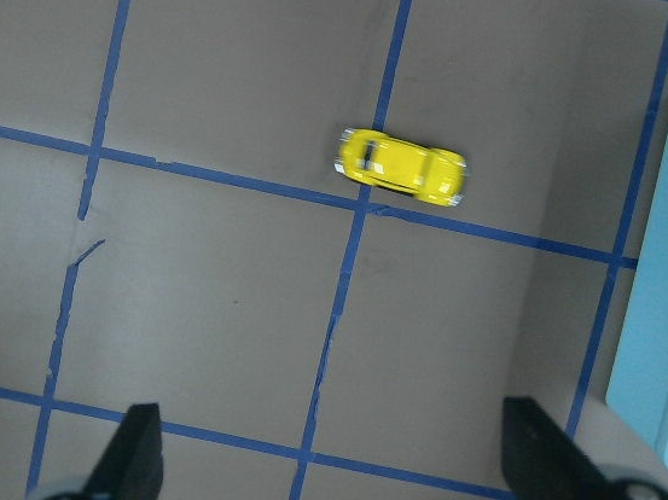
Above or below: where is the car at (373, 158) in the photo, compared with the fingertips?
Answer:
The car at (373, 158) appears above the fingertips in the photo.
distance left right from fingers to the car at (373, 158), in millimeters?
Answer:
63 millimeters right or so.
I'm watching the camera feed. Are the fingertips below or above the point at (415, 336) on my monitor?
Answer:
In the photo, the fingertips are below the point at (415, 336).
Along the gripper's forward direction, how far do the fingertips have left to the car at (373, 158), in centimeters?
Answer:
33.9 centimeters in the pointing direction.
